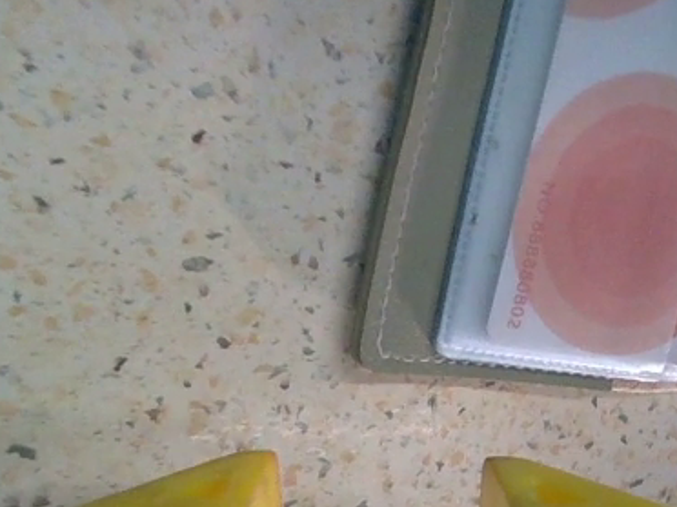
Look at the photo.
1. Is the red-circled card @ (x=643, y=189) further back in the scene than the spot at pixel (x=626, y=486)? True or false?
false
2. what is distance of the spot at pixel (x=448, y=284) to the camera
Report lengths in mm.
Estimated at 126 millimetres.
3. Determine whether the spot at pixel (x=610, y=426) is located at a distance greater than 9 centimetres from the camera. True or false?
true
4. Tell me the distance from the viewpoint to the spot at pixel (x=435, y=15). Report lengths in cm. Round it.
12 centimetres, roughly.
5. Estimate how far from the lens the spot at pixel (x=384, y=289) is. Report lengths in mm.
124 millimetres, roughly.
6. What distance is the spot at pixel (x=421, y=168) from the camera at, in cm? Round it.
Depth: 12 centimetres.
